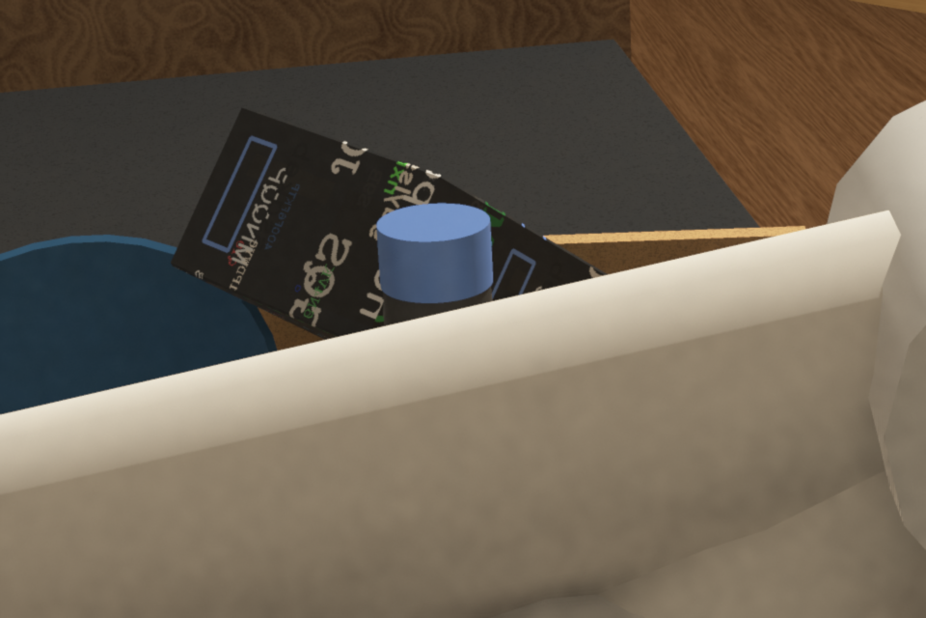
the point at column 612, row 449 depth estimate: 51 cm
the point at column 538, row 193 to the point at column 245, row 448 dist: 87 cm
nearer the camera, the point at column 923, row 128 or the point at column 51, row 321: the point at column 923, row 128
